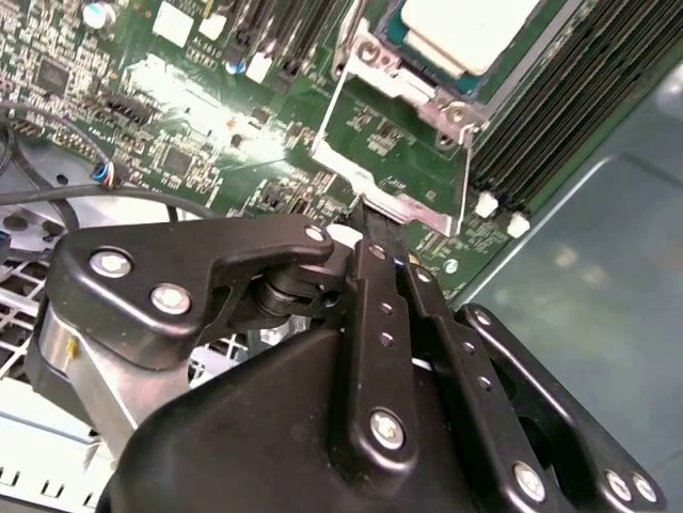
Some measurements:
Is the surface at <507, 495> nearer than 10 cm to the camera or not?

Yes

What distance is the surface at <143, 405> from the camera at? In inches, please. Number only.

2.5

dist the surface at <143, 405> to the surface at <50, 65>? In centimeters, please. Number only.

17.5

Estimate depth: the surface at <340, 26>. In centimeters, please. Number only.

16.7

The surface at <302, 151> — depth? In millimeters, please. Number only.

195

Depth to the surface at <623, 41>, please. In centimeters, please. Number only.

17.1

